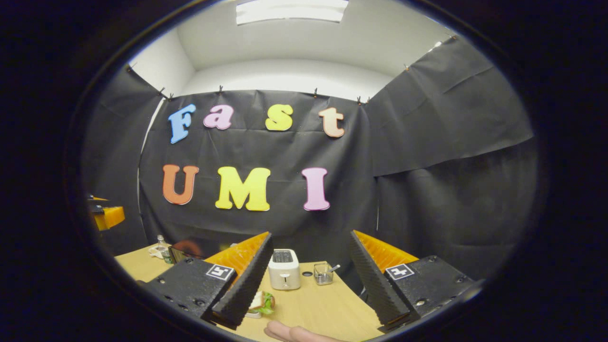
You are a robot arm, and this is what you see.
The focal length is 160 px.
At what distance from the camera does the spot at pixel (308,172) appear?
100.6 centimetres.

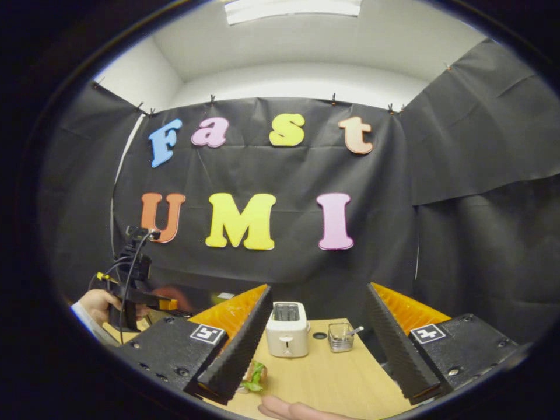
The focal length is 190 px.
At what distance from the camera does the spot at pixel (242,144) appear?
100.7 centimetres.

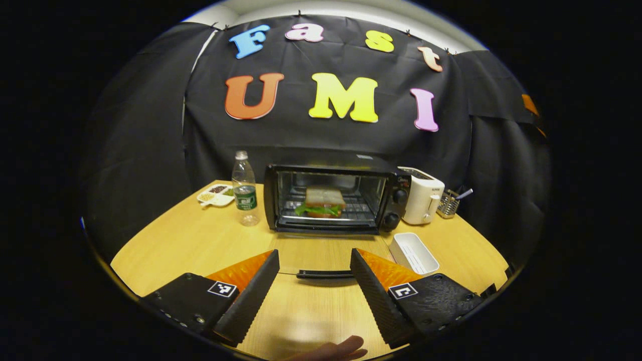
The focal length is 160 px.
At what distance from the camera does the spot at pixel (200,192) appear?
52.4 centimetres.

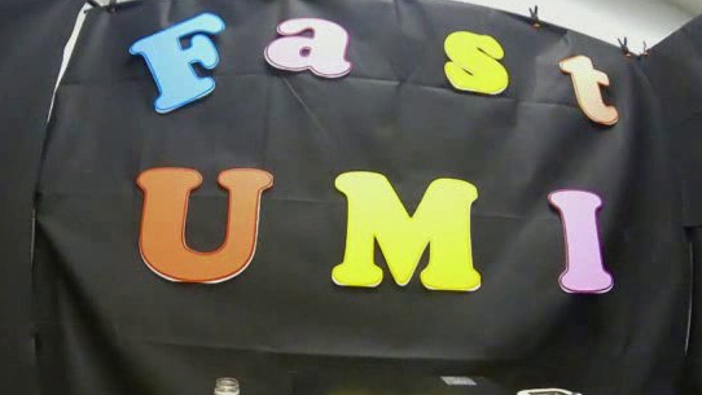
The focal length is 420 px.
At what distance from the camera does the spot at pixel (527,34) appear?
111.7 centimetres.

